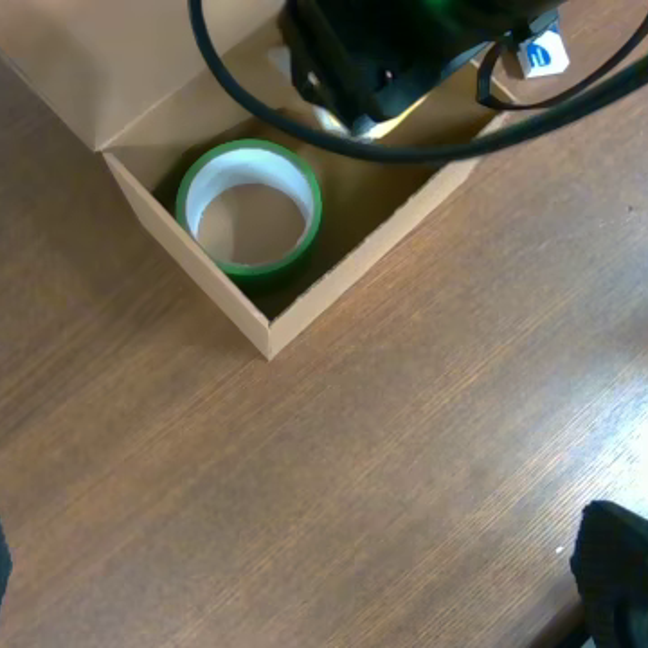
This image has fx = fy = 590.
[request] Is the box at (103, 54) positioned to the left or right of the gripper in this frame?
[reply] Left
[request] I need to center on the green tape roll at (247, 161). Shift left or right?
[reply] Left
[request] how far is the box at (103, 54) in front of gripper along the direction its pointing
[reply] Approx. 0.295 meters
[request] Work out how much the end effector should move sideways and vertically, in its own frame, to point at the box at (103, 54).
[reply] 0.112 meters to the left / 0.065 meters up
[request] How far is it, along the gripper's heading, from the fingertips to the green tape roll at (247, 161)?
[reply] Approx. 0.326 meters
